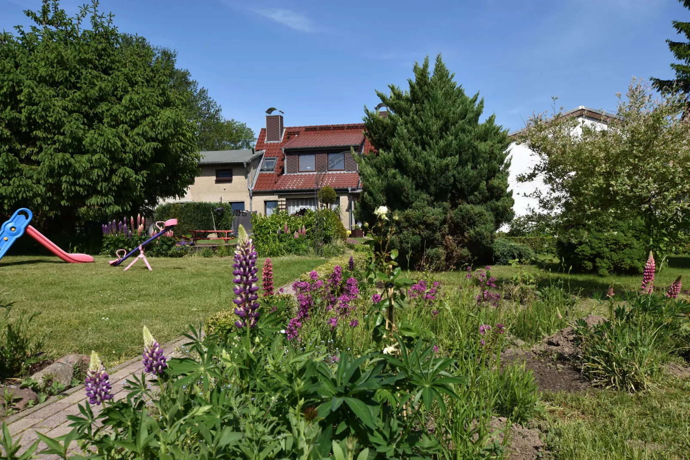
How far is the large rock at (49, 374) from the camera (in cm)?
369.7
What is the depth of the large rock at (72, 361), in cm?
406.2
